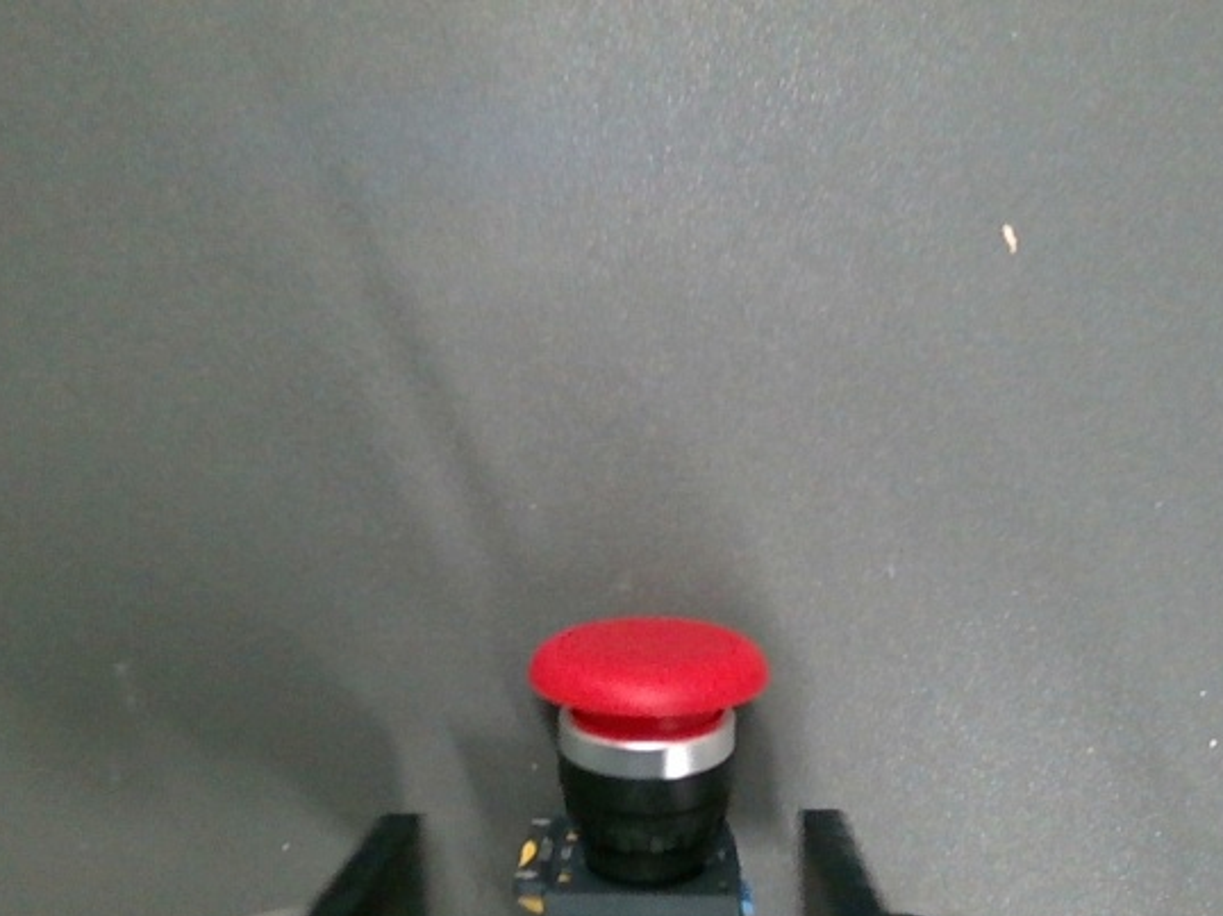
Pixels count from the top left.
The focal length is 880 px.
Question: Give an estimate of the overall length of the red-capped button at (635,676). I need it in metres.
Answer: I make the red-capped button at (635,676) about 0.037 meters.

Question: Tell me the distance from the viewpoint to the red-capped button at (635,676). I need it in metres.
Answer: I'd say 0.135 meters.

